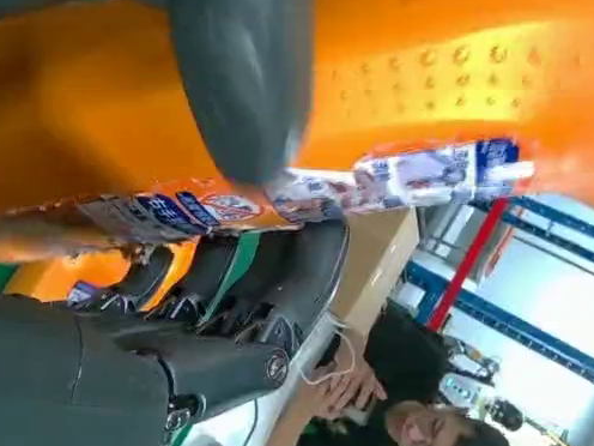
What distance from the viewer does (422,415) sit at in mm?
1369

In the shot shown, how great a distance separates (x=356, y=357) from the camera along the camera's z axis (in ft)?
3.954

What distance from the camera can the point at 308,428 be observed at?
150.1 cm

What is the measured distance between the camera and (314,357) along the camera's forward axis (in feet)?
4.357

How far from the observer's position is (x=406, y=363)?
157.6 centimetres

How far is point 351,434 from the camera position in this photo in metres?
1.477
